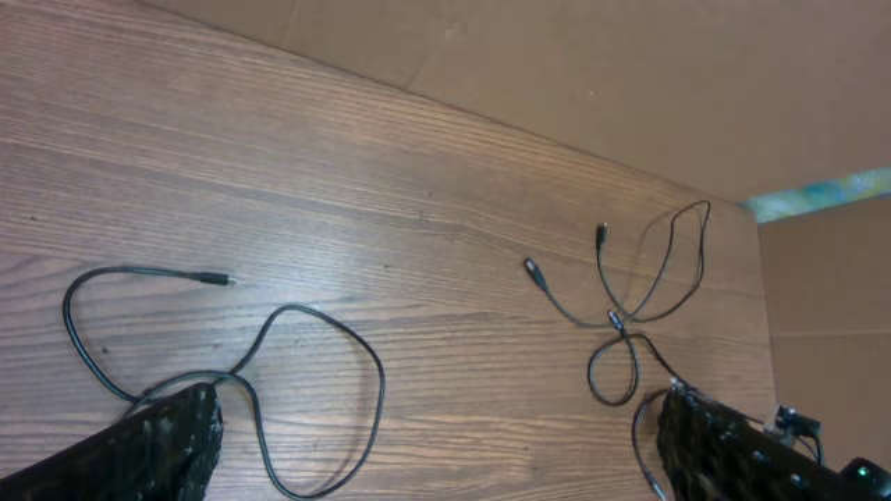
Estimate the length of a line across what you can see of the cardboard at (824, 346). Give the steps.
Actual span ≈ 39.2 cm
Edges: (824, 210), (824, 444)
Span in pixels = 444 - 210 = 234 px
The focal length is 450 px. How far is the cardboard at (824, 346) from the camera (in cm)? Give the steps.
Depth = focal length * actual span / span in pixels = 450 * 39.2 / 234 = 75.4 cm
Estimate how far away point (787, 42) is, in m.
0.446
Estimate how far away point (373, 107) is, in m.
0.530
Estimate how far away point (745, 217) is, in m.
0.861
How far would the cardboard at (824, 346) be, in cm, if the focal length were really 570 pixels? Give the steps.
Depth = focal length * actual span / span in pixels = 570 * 39.2 / 234 = 95.5 cm
